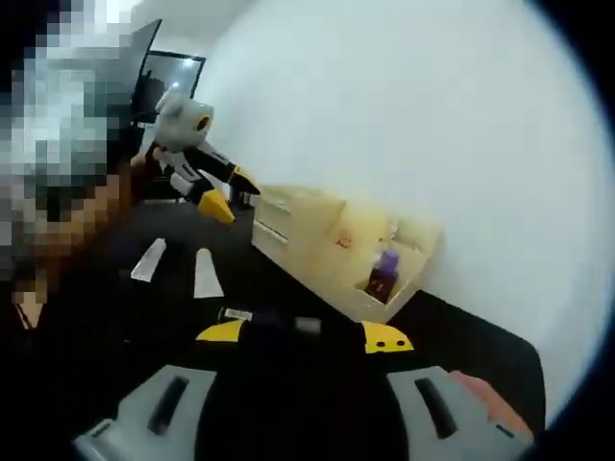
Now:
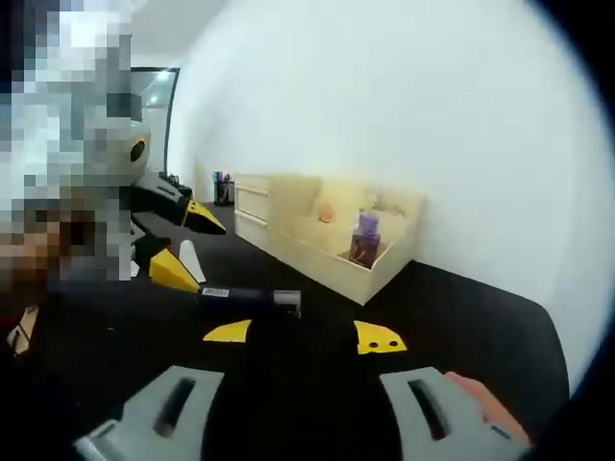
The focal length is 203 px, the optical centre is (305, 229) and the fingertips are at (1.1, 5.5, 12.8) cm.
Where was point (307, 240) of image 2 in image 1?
[326, 264]
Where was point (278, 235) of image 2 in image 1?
[296, 255]
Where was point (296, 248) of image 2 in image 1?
[314, 270]
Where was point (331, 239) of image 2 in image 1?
[348, 266]
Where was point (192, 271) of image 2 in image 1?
[209, 283]
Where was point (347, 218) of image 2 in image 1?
[366, 246]
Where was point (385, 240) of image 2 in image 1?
[402, 277]
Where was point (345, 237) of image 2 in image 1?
[363, 266]
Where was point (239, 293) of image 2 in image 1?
[261, 317]
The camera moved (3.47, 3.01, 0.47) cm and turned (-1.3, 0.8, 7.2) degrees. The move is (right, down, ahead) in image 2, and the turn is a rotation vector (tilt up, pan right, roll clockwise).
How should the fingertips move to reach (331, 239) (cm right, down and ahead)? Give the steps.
Match in image 1: (348, 266)
Lens distortion: too large to triangulate
Depth by eye ≈ 35.0 cm
Right of the camera = (x - centre x) · depth / focal length = (331 - 305) · 35.0 / 203 = 4.5 cm
Down from the camera = (y - centre y) · depth / focal length = (239 - 229) · 35.0 / 203 = 1.7 cm
From the fingertips = (right, down, depth) - fingertips = (4.5, 1.7, 35.0) - (1.1, 5.5, 12.8) = (3.4, -3.8, 22.2) cm
Is that point where the fingertips would close? no
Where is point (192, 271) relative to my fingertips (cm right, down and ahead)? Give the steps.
Match in image 1: (209, 283)
Lens distortion: too large to triangulate
Depth by eye ≈ 27.4 cm
Right of the camera ≈ -17.4 cm
Down from the camera ≈ 6.5 cm
From the fingertips = (right, down, depth) - fingertips = (-17.4, 6.5, 27.4) - (1.1, 5.5, 12.8) = (-18.5, 1.0, 14.6) cm
Is that point where the fingertips would close? no
